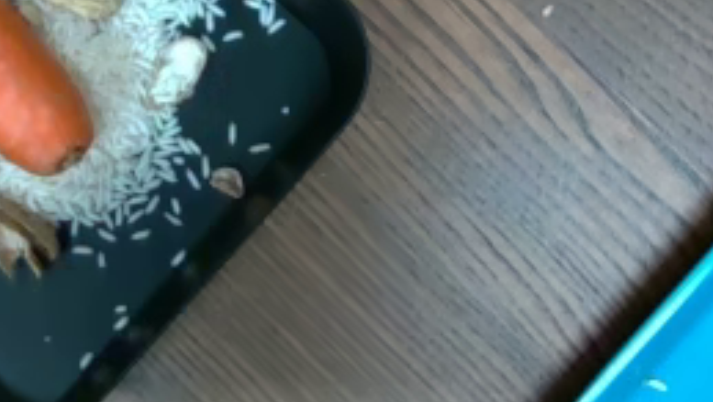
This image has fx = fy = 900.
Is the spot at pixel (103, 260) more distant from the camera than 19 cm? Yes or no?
Yes.
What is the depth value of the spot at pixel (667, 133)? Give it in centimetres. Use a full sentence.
The estimated depth of the spot at pixel (667, 133) from the camera is 27.5 cm.
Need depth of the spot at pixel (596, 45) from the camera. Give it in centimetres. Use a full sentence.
Along the camera's viewing axis, the spot at pixel (596, 45) is 27.2 cm out.
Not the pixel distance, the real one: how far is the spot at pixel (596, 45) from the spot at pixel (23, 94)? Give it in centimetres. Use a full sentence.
The distance separating the spot at pixel (596, 45) and the spot at pixel (23, 94) is roughly 16.4 cm.
